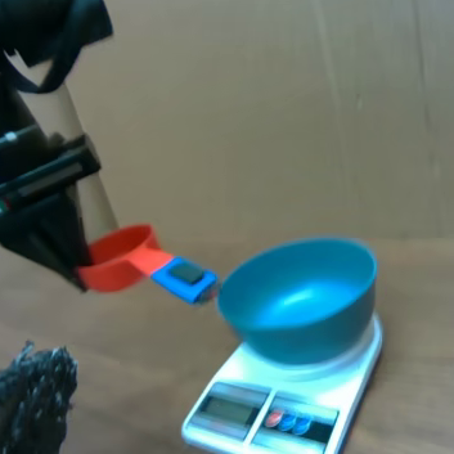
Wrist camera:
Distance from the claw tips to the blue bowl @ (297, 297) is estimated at 0.41 metres.
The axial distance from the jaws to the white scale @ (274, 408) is 0.20 metres.
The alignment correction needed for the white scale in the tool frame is 0.01 metres to the left and 0.24 metres down.
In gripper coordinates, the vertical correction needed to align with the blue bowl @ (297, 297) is 0.22 metres down.
